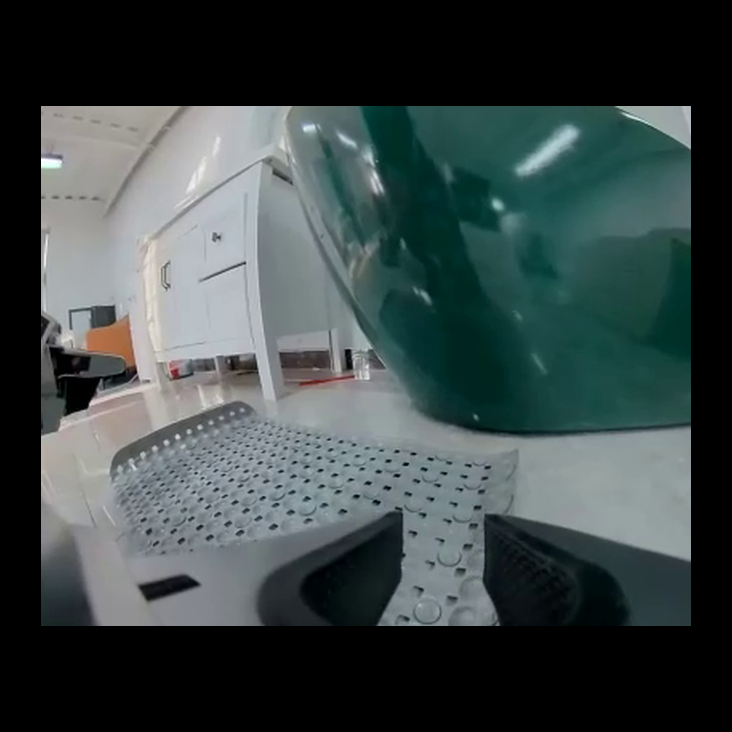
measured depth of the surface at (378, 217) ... 34.3 centimeters
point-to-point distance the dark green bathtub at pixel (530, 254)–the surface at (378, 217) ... 22.3 centimeters
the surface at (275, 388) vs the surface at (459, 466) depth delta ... 48.4 centimeters
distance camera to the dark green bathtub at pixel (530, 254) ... 25.3 centimeters
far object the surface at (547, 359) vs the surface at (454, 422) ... the surface at (454, 422)
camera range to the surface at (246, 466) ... 37.2 centimeters
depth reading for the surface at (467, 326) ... 32.6 centimeters
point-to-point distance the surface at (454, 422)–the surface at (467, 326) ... 19.4 centimeters
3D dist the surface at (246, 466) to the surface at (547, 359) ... 49.3 centimeters
